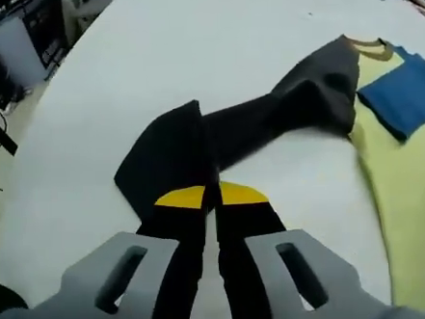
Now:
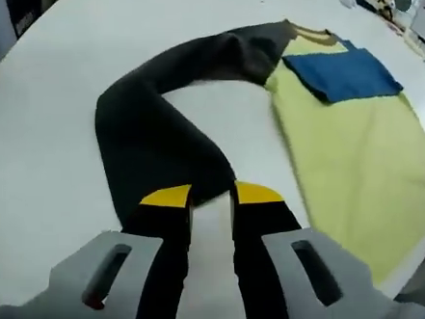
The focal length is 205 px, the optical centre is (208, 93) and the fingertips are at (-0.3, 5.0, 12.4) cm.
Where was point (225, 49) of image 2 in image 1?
[305, 101]
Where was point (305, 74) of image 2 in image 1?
[380, 109]
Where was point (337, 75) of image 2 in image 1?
[404, 99]
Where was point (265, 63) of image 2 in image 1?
[347, 107]
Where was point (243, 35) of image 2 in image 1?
[316, 75]
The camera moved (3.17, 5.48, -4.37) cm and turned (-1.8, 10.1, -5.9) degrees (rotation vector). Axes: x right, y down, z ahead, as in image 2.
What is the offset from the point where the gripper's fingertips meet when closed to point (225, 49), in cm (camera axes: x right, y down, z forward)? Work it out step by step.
Match in image 1: (305, 101)
Lens distortion: small
Corrected for the turn = (305, 101) rotated by (1.8, -10.1, 5.9) degrees = (263, 102)
Shift in y = 102 − 49 = 53 px
Pixels from centre = 102 − 93 = 9 px
Depth = (focal length × move down − pixels from centre × move ahead) ÷ shift = (205 × 5.48 − 9 × (-4.37)) ÷ 53 = (1123.4 − (-39.33)) ÷ 53 = 1162.73 ÷ 53 = 21.9 cm
Right of the camera = (x − centre x) × depth ÷ focal length = (225 − 208) × 21.9 ÷ 205 = 1.8 cm
Down from the camera = (y − centre y) × depth ÷ focal length = (49 − 93) × 21.9 ÷ 205 = -4.7 cm
From the fingertips = (right, down, depth) − fingertips = (1.8, -4.7, 21.9) − (-0.3, 5.0, 12.4) = (2.1, -9.7, 9.5) cm
Between the fingers? no
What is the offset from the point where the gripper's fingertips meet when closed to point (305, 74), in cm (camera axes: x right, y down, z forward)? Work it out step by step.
Match in image 1: (380, 109)
Lens distortion: too large to triangulate
Estimated depth ≈ 24.0 cm
Right of the camera ≈ 12.3 cm
Down from the camera ≈ -2.4 cm
From the fingertips = (right, down, depth) − fingertips = (12.3, -2.4, 24.0) − (-0.3, 5.0, 12.4) = (12.6, -7.4, 11.6) cm
Between the fingers? no
